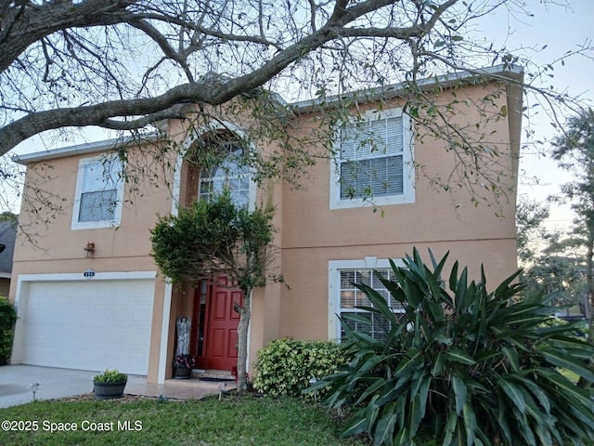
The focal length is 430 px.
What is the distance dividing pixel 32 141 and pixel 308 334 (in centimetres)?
591

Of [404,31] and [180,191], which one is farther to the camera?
[180,191]

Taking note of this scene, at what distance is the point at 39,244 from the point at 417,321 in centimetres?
1109

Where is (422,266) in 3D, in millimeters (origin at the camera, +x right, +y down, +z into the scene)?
(1702, 584, 5805)

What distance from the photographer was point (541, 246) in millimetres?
18391

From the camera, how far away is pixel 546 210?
17922 millimetres

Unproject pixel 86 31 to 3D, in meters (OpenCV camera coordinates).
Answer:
(-3.60, -3.28, 7.34)

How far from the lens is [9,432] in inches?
212

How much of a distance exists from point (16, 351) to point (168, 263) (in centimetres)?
713

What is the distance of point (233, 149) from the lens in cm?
927

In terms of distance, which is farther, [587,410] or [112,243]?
[112,243]

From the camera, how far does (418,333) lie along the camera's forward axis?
521 centimetres

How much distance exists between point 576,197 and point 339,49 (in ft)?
14.3

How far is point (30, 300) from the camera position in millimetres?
12156

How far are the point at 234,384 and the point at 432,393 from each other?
4.17 meters

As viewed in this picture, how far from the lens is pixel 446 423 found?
4867 mm

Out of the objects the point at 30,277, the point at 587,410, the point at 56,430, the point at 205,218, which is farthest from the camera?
the point at 30,277

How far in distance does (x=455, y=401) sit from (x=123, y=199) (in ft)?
29.7

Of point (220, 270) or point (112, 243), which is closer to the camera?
point (220, 270)

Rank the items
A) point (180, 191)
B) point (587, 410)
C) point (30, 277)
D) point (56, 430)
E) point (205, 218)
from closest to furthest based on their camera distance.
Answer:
1. point (587, 410)
2. point (56, 430)
3. point (205, 218)
4. point (180, 191)
5. point (30, 277)

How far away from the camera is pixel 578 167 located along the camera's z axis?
6.61 metres

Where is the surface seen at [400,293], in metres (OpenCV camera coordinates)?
(1.41, 0.96, 5.86)

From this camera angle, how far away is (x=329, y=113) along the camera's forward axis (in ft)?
19.5
